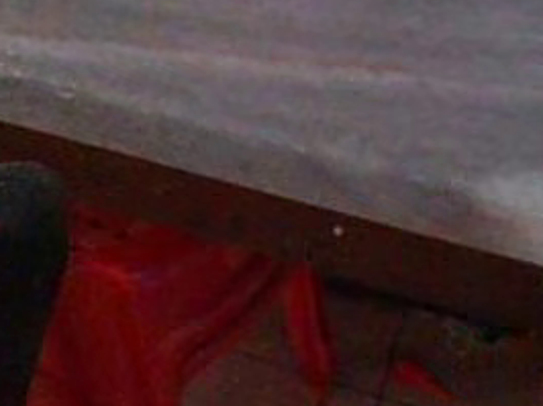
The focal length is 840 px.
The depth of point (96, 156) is 17 centimetres.
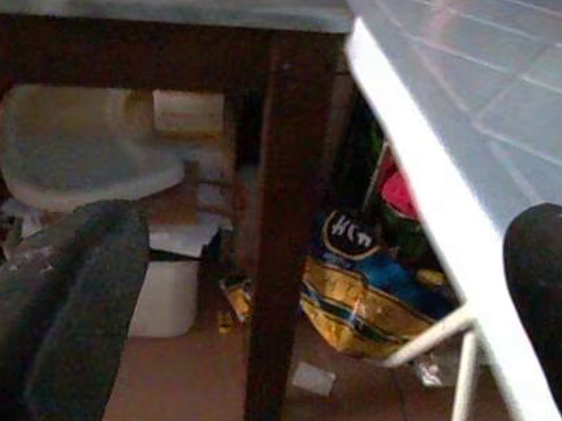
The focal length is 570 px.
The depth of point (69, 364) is 7 centimetres.
